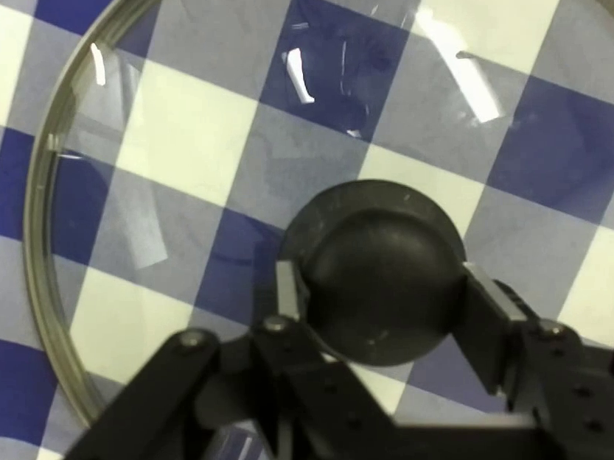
Compared with the spot at <581, 361>, is the spot at <422, 111> farther from the camera? (Y/N)
=> Y
Compared with the spot at <278, 397>, is the spot at <48, 442> farther from the camera? (Y/N)
=> Y
need distance the spot at <424, 383> to the spot at <48, 442>
In centimeters, please. Digits only.
=> 15.6
What depth does the camera see the spot at <200, 17> at in centimeters? Digits only.
=> 19.4
How much distance lies between the spot at <422, 111> and the spot at <200, 17>, point to point in centimeters? Digits only.
=> 8.7
